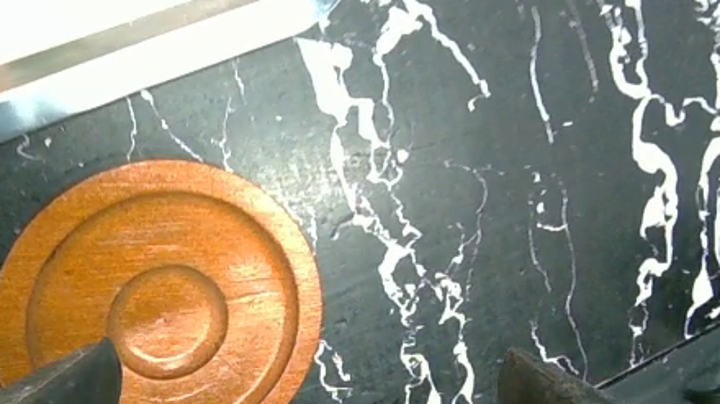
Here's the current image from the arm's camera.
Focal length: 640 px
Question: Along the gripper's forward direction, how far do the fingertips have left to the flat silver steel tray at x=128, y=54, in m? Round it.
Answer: about 0.09 meters

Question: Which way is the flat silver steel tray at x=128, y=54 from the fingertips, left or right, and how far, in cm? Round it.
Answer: left 5 centimeters

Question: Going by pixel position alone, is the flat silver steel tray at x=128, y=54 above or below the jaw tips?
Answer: above

